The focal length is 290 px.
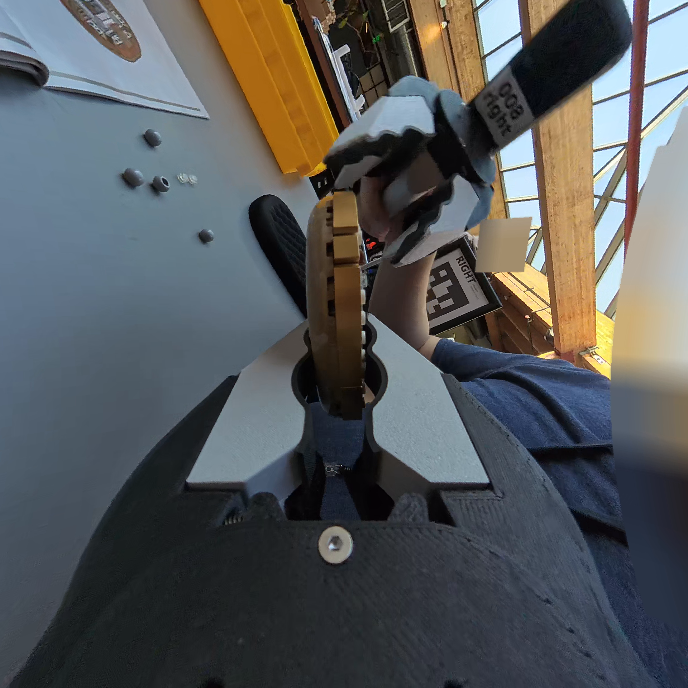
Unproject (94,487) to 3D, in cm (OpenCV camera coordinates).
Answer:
(-9.8, 5.7, 11.4)

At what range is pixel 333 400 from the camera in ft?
0.34

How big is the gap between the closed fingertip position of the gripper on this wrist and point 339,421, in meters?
0.17

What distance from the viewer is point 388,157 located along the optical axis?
195 mm

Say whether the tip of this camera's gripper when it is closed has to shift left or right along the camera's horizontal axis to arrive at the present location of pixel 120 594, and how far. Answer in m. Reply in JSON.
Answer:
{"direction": "left", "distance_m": 0.037}

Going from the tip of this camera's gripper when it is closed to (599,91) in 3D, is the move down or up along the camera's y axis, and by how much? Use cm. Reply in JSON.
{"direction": "up", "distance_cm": 395.9}

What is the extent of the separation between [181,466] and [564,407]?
0.32m

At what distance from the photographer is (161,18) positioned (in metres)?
0.29

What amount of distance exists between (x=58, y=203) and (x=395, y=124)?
0.17 m

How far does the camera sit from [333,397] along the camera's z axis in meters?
0.10

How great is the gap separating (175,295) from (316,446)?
16.7cm

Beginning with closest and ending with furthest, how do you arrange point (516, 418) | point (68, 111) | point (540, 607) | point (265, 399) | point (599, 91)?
point (540, 607) → point (265, 399) → point (68, 111) → point (516, 418) → point (599, 91)

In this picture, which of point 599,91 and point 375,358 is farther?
point 599,91

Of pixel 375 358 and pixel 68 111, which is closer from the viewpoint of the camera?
pixel 375 358

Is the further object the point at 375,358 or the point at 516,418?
the point at 516,418

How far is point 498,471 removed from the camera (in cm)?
6.6

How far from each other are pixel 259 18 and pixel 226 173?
0.927 feet

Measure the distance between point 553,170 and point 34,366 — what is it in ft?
17.04

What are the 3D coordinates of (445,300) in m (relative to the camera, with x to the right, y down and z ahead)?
(0.301, -0.131, 0.860)

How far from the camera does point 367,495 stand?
218mm

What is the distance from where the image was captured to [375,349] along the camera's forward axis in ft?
0.35

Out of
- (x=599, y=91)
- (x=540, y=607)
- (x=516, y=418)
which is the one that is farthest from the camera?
(x=599, y=91)

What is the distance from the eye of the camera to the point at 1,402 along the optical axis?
98 mm

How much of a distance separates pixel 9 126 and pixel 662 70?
26.028 ft

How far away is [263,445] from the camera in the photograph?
0.236 ft

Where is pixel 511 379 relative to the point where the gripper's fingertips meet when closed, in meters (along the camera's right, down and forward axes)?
(0.186, 0.053, 0.167)

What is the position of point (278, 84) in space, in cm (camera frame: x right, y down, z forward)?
(-9.9, -39.0, 43.4)
